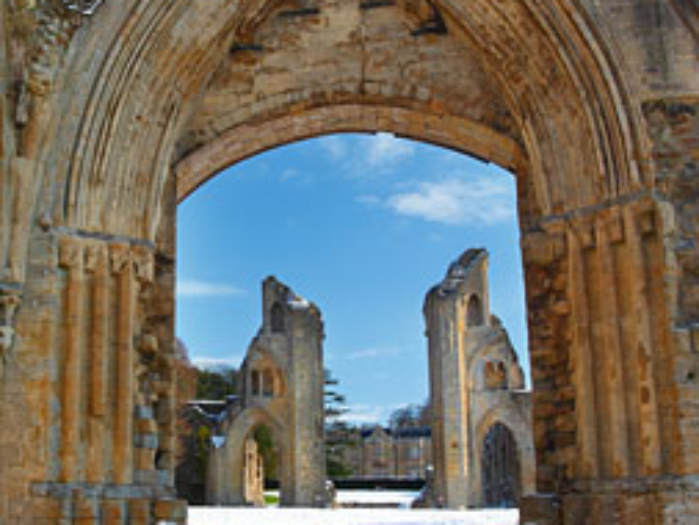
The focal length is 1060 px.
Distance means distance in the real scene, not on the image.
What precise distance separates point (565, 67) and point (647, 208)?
1353 millimetres

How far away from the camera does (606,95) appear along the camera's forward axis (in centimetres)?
859

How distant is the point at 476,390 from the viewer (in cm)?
2959

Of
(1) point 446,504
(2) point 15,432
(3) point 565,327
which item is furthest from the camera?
(1) point 446,504

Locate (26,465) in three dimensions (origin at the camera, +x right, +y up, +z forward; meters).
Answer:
(-2.41, -1.52, 7.69)

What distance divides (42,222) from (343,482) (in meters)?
30.0

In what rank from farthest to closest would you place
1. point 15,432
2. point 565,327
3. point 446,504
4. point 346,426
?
point 346,426, point 446,504, point 565,327, point 15,432

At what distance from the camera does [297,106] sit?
403 inches

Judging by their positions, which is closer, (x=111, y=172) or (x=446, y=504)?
(x=111, y=172)

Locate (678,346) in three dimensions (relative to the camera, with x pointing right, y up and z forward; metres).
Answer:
(2.26, -0.58, 8.03)

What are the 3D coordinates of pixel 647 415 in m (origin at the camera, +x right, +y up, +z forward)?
(2.06, -1.08, 8.06)

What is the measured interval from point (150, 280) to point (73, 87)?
1.74m

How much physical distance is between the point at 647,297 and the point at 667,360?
49cm

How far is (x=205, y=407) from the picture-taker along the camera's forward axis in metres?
29.7

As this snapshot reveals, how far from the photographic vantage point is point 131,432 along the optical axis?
8309 mm

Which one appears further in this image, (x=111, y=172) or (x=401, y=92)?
(x=401, y=92)

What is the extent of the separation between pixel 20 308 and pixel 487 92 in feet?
15.5

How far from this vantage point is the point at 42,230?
323 inches

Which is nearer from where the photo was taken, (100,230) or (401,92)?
(100,230)

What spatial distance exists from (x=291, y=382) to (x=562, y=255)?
1916cm

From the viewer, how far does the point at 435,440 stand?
92.7 ft

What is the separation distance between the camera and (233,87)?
10203 mm

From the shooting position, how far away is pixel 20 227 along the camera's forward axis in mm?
8050
